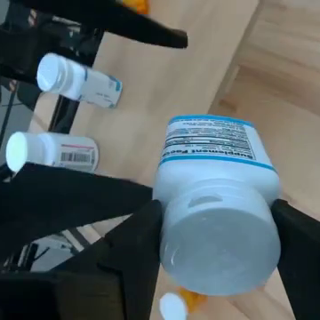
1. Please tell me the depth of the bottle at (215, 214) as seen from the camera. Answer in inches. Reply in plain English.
The bottle at (215, 214) sits 3.1 inches from the camera.
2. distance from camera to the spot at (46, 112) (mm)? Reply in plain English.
Looking through the camera, the spot at (46, 112) is about 730 millimeters away.
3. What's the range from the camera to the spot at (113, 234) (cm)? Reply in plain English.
Along the camera's viewing axis, the spot at (113, 234) is 7.7 centimeters out.
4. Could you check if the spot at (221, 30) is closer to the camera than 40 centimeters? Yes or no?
yes
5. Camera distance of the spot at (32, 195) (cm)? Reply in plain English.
From where the picture was taken, the spot at (32, 195) is about 13.1 centimeters away.
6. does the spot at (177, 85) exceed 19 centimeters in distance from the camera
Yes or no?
yes
